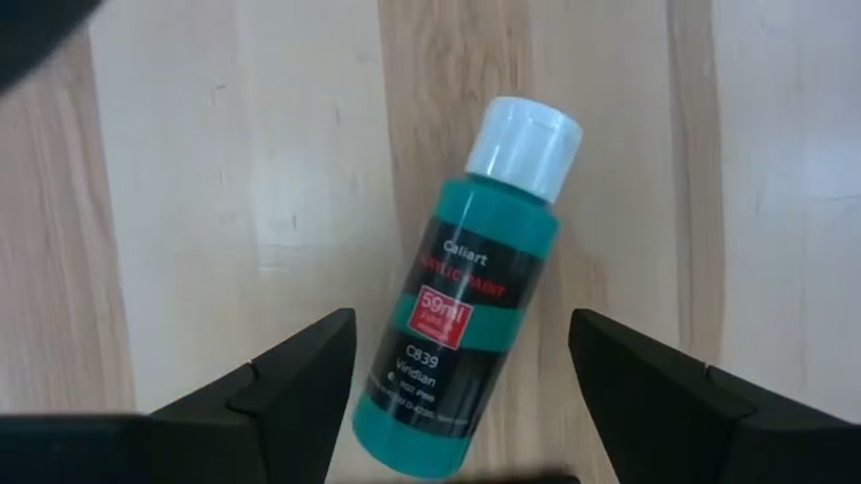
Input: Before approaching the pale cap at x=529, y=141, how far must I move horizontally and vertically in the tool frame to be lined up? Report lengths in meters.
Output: 0.014 meters right; 0.043 meters up
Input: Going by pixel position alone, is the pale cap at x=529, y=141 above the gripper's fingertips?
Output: yes
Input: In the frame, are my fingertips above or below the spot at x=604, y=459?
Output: above
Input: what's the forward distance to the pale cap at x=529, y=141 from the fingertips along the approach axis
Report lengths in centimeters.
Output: 1.4 centimeters
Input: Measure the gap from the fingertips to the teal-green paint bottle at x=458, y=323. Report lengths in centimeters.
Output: 0.8 centimeters
